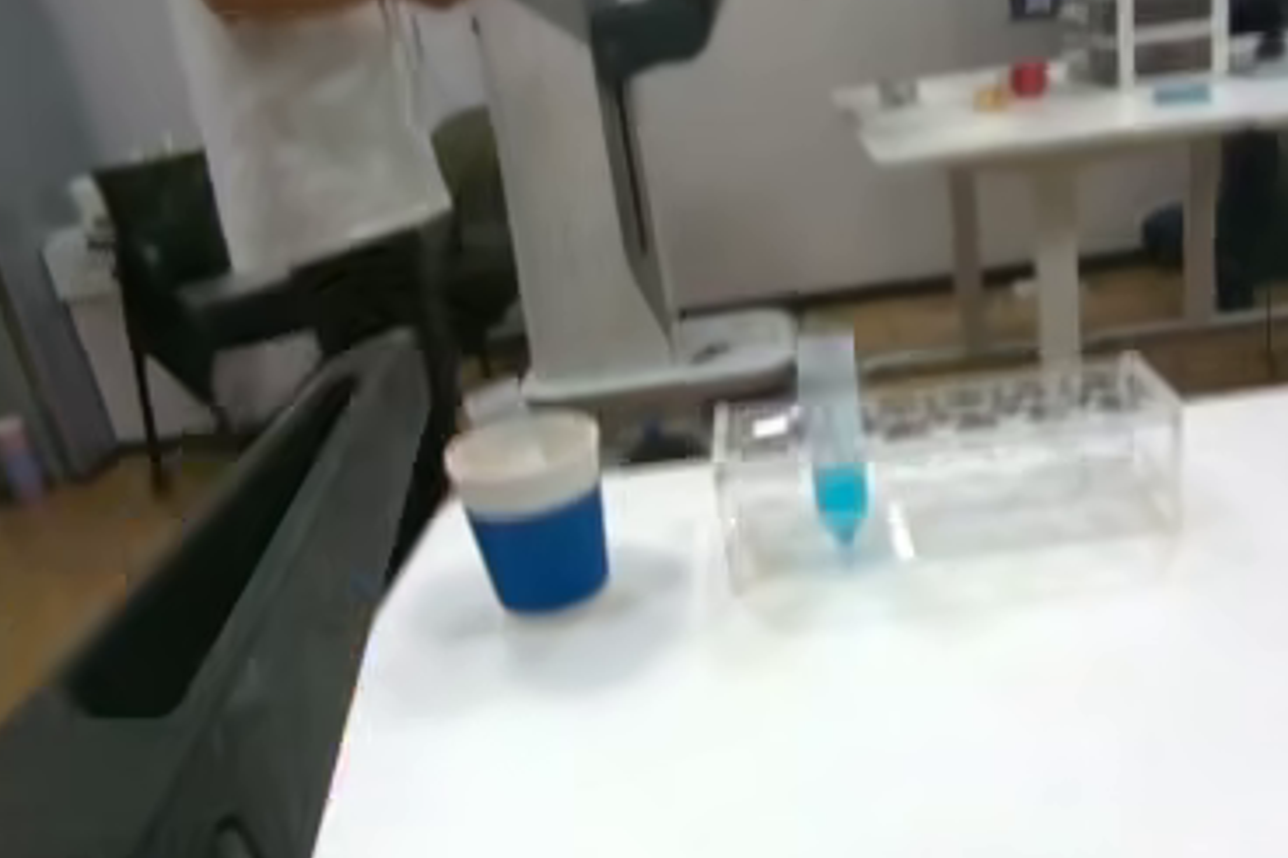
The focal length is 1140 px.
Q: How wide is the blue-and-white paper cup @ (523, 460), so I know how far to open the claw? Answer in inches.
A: about 2.5 inches
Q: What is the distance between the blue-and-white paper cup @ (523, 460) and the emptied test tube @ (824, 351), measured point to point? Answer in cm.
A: about 16.5 centimetres
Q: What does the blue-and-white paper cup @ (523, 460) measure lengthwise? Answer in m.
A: about 0.103 metres
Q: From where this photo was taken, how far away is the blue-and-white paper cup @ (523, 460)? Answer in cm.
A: about 58.2 centimetres
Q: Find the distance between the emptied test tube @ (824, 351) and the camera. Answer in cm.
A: about 55.8 centimetres
